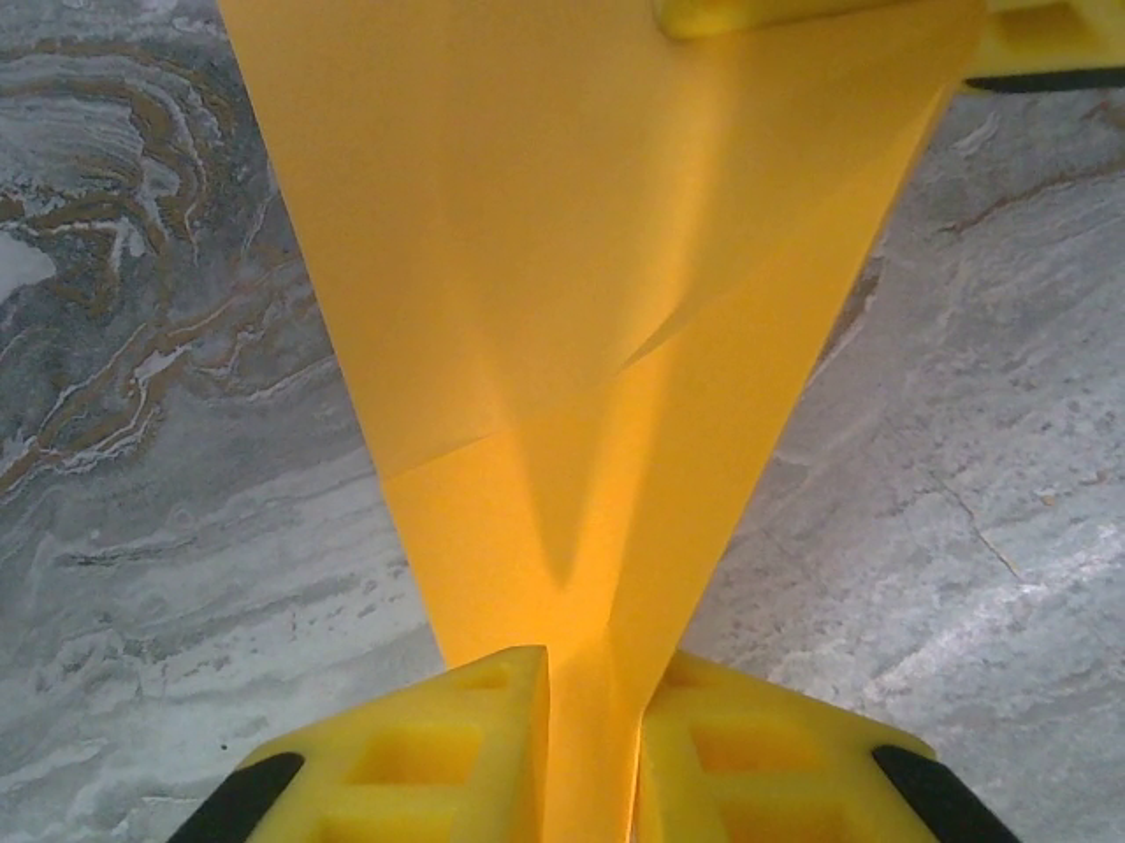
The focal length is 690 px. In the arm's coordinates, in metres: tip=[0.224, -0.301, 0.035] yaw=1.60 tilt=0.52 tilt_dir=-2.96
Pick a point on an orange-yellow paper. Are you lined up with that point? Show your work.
Orange-yellow paper: at (584, 229)
Going straight down, the gripper lands at: (589, 653)
Gap right in the image ≈ 0.000 m
Gap up in the image ≈ 0.067 m
Image right, in the arm's axes = (cos(yaw), sin(yaw)) = (cos(1.60), sin(1.60)) = (-0.029, 1.000)
Image up, in the arm's axes = (-sin(yaw), cos(yaw)) = (-1.000, -0.029)
Move = gap right × image right + gap up × image up = 0.000 × (-0.029, 1.000) + 0.067 × (-1.000, -0.029) = (-0.067, -0.002) m
Goal = tip + move = (0.224, -0.301) + (-0.067, -0.002) = (0.157, -0.303) m
Length of the move = √((-0.067)² + (-0.002)²) = 0.067 m
Lined up (within 0.02 m)? 0.067 ≥ 0.02, so no
